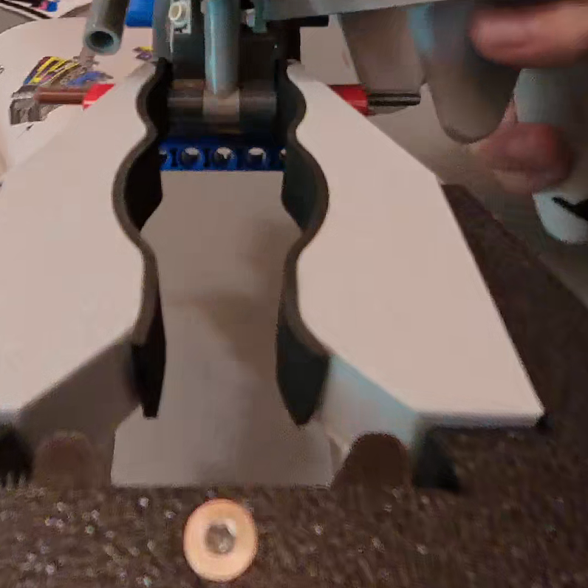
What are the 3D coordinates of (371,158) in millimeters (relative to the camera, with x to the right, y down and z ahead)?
(13, -24, 102)

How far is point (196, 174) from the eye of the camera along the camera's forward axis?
0.254 metres

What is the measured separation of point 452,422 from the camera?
0.072 meters

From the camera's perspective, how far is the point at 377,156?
10.2 centimetres

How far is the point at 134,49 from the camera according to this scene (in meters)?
0.286

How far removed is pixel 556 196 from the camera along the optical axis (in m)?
0.222

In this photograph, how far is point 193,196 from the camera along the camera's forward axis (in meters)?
0.248

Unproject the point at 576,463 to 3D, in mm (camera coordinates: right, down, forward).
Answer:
(27, 15, 70)

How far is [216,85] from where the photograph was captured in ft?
0.393

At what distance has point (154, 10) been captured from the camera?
0.130 m

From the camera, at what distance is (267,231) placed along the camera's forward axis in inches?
9.51
